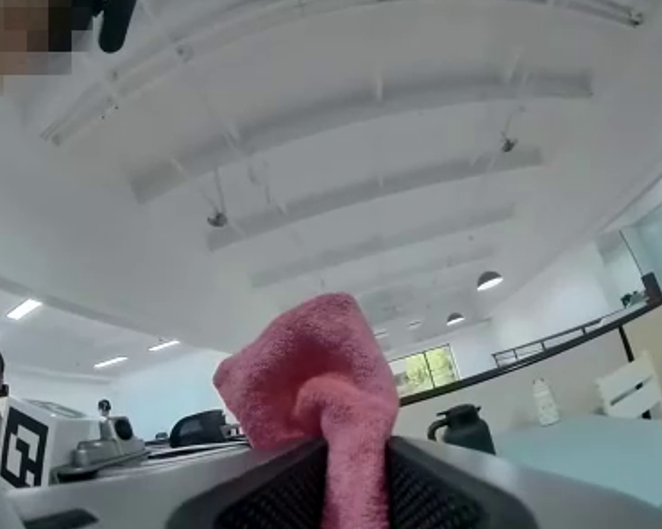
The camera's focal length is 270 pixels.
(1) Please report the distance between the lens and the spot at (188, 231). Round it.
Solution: about 12 feet
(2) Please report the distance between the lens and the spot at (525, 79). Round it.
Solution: about 8 feet
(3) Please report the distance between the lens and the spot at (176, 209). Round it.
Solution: about 10 feet
